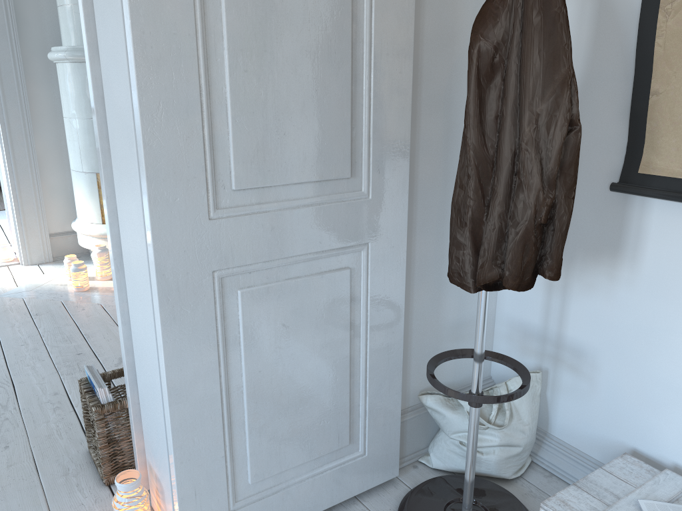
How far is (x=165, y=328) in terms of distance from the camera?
124cm

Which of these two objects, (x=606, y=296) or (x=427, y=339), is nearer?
(x=606, y=296)

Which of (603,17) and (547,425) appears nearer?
(603,17)

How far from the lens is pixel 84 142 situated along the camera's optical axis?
3.49 metres

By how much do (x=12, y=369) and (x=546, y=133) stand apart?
2330 millimetres

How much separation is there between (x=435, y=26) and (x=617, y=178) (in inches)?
24.5

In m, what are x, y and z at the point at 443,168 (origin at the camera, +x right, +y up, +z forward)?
(0.29, 0.28, 1.69)

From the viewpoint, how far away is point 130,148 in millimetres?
1230

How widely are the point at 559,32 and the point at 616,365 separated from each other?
958 millimetres

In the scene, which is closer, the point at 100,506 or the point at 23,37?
the point at 100,506

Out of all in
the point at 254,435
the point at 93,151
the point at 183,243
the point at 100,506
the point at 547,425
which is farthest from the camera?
the point at 93,151

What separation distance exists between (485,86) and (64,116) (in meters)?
3.12

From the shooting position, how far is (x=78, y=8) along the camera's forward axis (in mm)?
3316

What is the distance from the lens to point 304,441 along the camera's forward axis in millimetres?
1534

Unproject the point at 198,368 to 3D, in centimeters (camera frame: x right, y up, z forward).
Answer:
(-31, -23, 130)

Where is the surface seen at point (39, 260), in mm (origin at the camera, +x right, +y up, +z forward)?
(-1994, 39, 3907)

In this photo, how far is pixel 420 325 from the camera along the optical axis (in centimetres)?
179

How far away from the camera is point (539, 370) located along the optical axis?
73.7 inches

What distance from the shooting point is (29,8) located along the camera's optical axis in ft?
11.7

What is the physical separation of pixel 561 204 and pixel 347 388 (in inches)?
28.6

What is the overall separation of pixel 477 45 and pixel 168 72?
59 cm

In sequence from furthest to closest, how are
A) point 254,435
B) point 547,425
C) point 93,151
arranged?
point 93,151
point 547,425
point 254,435

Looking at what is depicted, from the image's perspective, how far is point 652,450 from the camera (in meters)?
1.60
